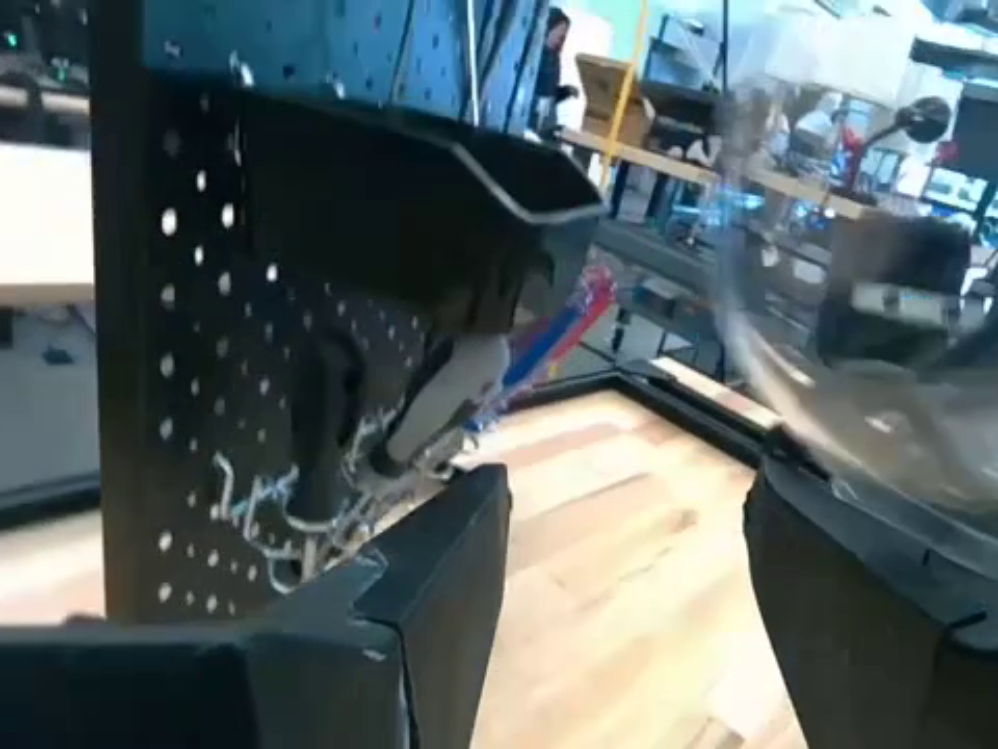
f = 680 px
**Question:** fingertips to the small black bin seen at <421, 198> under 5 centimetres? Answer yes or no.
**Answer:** No

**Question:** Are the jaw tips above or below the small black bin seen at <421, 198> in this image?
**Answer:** Below

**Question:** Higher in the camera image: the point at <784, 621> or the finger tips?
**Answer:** The finger tips

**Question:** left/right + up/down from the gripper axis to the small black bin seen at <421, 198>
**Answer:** 5.5 centimetres to the left, then 3.8 centimetres up

